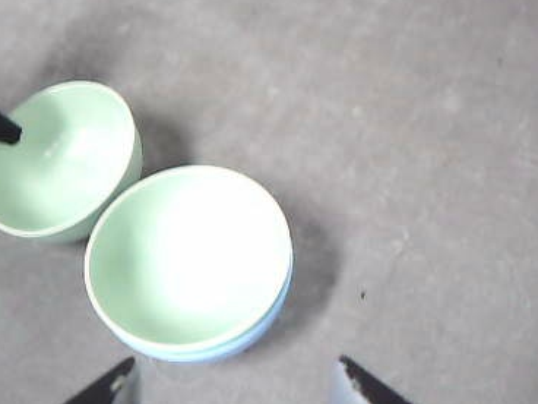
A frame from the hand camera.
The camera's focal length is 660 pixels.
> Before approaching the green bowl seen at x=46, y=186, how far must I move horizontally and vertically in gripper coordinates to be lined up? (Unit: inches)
Left 6 in, then down 3 in.
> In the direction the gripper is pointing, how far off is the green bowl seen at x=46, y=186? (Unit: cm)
41 cm.
